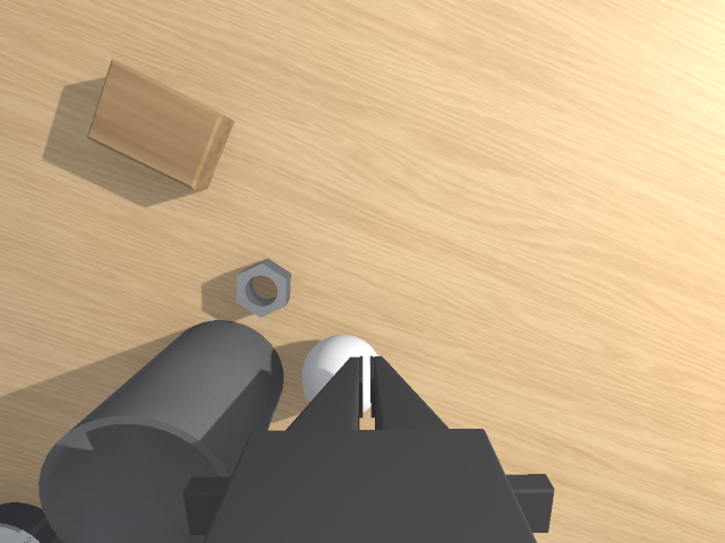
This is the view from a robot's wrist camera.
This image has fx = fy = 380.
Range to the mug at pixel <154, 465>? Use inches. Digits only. 7.3
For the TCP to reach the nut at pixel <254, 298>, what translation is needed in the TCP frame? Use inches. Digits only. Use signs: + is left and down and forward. 2.4, -0.8, 1.8
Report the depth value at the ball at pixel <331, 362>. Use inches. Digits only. 7.2
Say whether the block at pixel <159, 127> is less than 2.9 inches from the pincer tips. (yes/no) no
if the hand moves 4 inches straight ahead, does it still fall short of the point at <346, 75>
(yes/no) no
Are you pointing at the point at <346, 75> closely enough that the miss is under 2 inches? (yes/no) no
